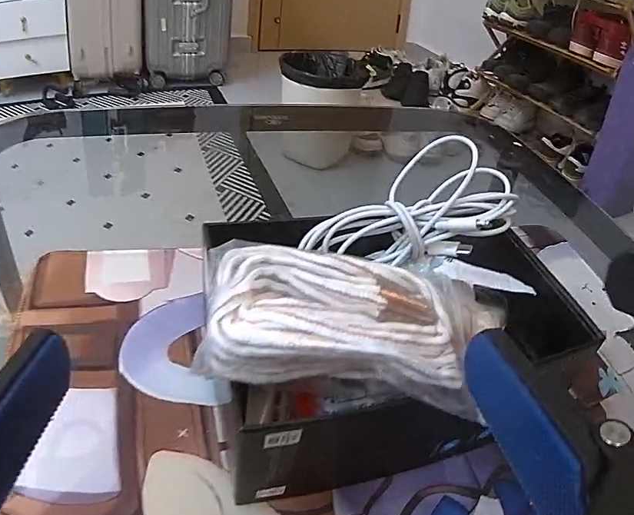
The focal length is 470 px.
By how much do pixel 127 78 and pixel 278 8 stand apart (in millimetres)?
938

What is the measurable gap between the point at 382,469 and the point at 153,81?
182.9 cm

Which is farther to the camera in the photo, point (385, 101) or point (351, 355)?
point (385, 101)

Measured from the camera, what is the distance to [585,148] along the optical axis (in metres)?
1.446

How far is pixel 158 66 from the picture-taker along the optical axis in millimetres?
1682

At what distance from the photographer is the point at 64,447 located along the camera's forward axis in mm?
194

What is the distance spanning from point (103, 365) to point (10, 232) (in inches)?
6.43

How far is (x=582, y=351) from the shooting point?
0.196 m

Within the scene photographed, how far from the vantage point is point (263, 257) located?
176 millimetres

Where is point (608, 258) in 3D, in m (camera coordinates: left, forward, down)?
(-0.281, 0.393, 0.010)

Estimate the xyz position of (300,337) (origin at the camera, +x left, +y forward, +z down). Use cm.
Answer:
(0.5, 14.8, 2.5)

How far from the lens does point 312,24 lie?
229.5 centimetres

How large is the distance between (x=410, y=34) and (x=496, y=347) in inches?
108.77

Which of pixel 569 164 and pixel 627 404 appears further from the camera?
pixel 569 164

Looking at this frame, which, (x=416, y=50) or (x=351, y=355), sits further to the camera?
(x=416, y=50)

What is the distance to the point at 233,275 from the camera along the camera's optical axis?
0.171 metres

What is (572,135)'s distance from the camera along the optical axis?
1503 mm

